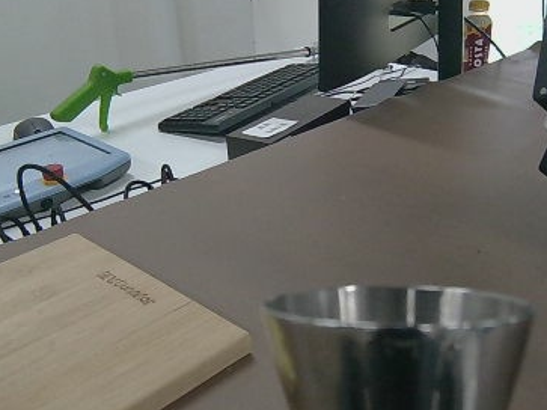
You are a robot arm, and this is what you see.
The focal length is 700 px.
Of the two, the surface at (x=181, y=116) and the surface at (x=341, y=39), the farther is the surface at (x=181, y=116).
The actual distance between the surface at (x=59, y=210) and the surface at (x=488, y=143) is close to 23 in.
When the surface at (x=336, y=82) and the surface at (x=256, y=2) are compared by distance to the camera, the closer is the surface at (x=336, y=82).
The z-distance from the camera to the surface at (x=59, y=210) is 38 in.
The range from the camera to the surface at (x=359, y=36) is 40 in.
